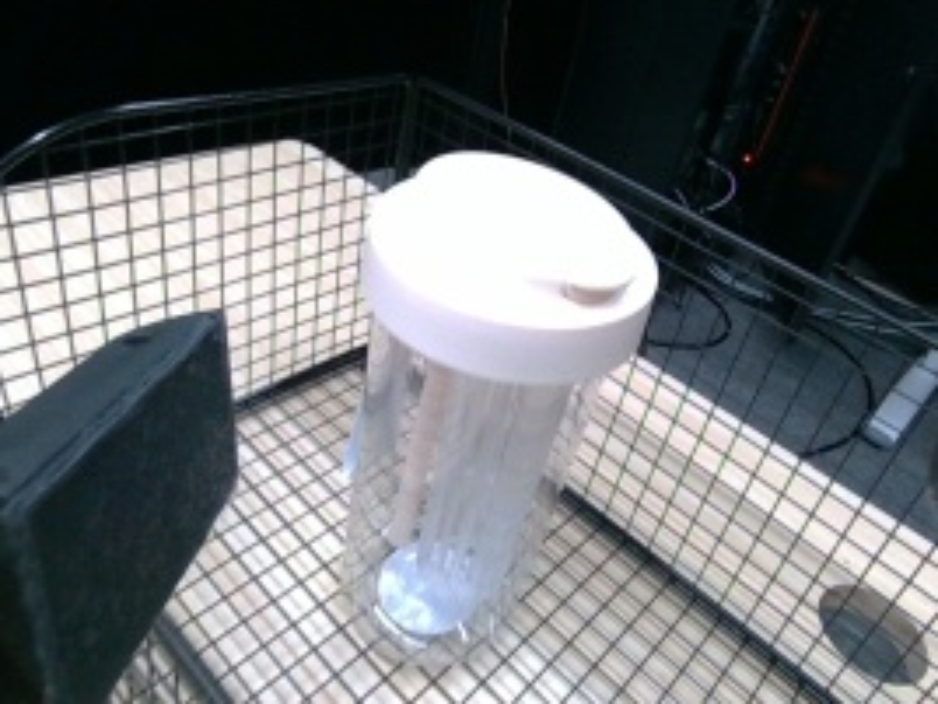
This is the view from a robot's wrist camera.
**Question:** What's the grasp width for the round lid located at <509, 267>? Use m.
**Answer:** 0.079 meters

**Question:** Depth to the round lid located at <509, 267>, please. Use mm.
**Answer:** 192 millimeters

